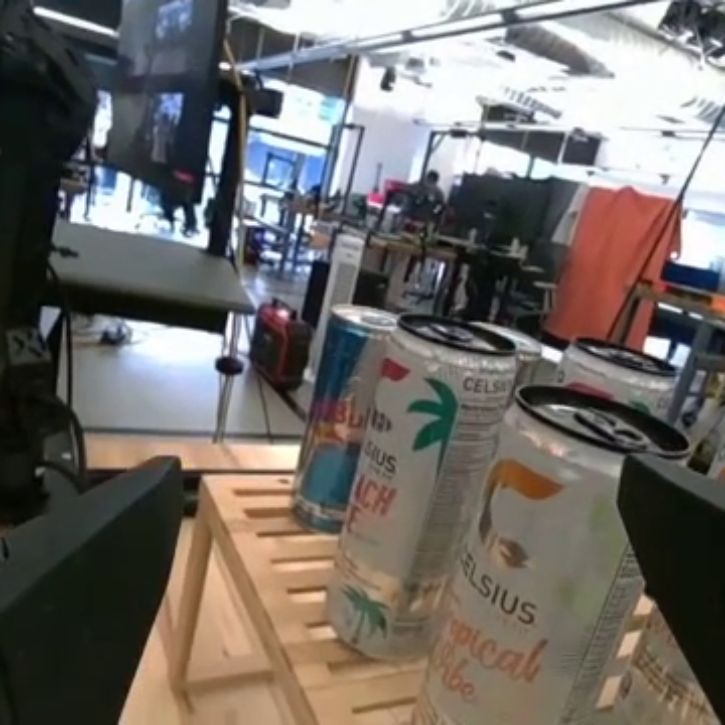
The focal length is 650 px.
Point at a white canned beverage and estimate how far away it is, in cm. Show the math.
Location: (609, 371)
Edge pixels: (563, 357), (671, 391)
Size in pixels = √((671 − 563)² + (391 − 357)²) = 113 px
True size ≈ 5.3 cm
Distance from the camera = focal length × true size ÷ size in pixels = 650 × 5.3 ÷ 113 = 30.5 cm
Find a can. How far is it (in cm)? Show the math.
Location: (546, 583)
Edge pixels: (462, 544), (636, 602)
Size in pixels = √((636 − 462)² + (602 − 544)²) = 183 px
True size ≈ 5.5 cm
Distance from the camera = focal length × true size ÷ size in pixels = 650 × 5.5 ÷ 183 = 19.5 cm
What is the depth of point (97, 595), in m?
0.078
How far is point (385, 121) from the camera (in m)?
5.380
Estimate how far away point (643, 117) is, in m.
5.256
